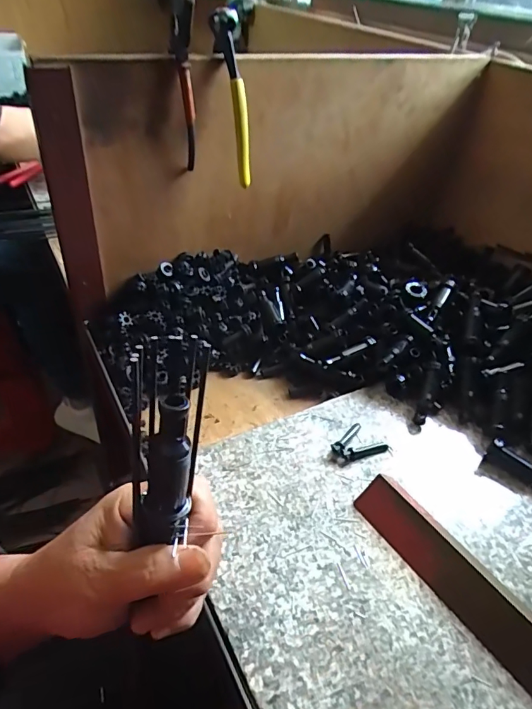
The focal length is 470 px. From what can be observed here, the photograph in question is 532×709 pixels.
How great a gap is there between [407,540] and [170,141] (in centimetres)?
45.6

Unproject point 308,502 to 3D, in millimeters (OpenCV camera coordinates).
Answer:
(37, 129, 409)

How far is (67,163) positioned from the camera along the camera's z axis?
0.46 m

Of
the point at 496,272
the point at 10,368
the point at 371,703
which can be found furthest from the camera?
the point at 10,368

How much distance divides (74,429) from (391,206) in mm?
1021

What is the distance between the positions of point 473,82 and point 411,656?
725mm

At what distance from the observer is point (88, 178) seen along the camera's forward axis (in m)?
0.48

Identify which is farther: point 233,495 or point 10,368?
point 10,368

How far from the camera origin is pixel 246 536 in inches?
14.91

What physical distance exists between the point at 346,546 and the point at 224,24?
19.46 inches

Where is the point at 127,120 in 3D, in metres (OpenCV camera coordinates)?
(-0.141, -0.240, 0.478)

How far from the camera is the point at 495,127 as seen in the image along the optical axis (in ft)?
2.35

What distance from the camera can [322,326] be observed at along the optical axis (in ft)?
1.88

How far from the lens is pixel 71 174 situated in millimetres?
476

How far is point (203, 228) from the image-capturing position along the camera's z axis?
1.949 feet

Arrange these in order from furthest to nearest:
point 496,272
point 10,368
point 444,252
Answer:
point 10,368 → point 444,252 → point 496,272

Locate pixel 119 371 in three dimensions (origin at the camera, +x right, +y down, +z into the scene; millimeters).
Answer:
(-164, 19, 518)

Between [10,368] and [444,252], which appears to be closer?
[444,252]

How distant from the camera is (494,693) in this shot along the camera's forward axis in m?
0.31

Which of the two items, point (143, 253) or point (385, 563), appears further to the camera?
point (143, 253)

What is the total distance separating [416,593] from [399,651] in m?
0.05

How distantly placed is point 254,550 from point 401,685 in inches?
5.20

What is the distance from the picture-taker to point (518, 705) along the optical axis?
30.9cm
